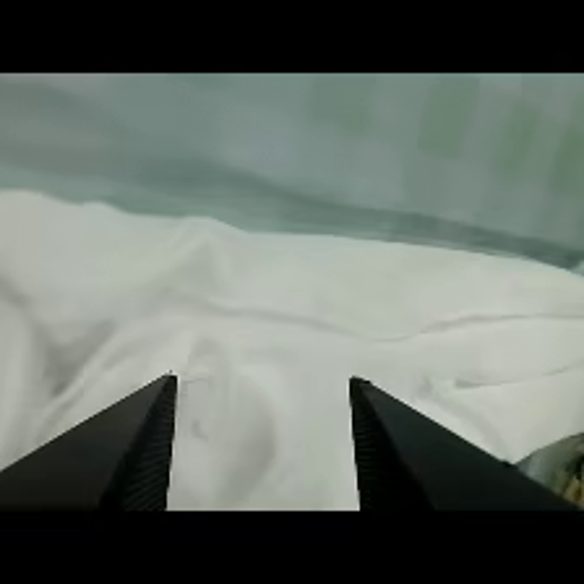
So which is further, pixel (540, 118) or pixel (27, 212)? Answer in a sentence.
Pixel (540, 118), it's more distant.
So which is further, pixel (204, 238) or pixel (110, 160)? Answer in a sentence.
Pixel (204, 238), it's more distant.
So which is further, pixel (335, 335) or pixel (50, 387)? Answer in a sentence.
Pixel (335, 335), it's more distant.
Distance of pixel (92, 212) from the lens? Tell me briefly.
Roughly 19.6 cm.
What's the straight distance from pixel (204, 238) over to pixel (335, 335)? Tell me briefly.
About 10.5 cm apart.
